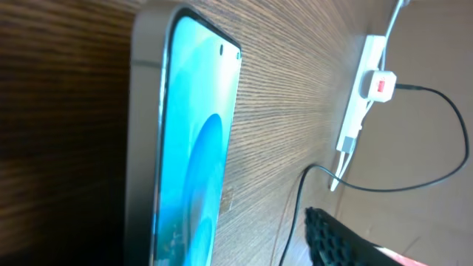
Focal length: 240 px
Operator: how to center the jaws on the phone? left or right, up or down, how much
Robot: left by 1.1 centimeters / up by 6.4 centimeters
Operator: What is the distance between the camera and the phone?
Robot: 5.8 centimeters
